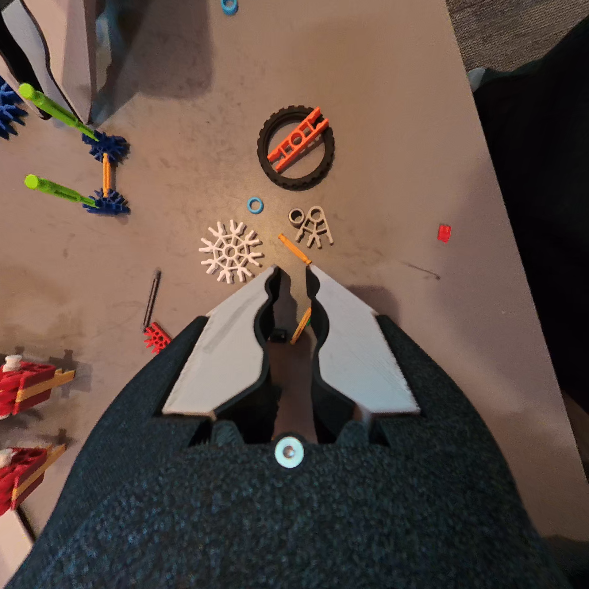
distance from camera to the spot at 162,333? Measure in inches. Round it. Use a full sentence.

From the lens, the spot at 162,333 is about 6 in away.

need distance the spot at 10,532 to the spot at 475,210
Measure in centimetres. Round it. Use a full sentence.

The direct distance between the spot at 10,532 and the spot at 475,210 works out to 37 cm.

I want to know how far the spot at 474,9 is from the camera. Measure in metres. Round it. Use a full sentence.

The spot at 474,9 has a depth from the camera of 0.77 m.

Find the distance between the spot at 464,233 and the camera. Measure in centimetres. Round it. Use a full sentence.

The range from the camera to the spot at 464,233 is 15 cm.

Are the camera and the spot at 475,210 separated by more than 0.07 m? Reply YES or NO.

YES.

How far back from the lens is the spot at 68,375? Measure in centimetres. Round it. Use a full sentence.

The spot at 68,375 is at a depth of 16 cm.

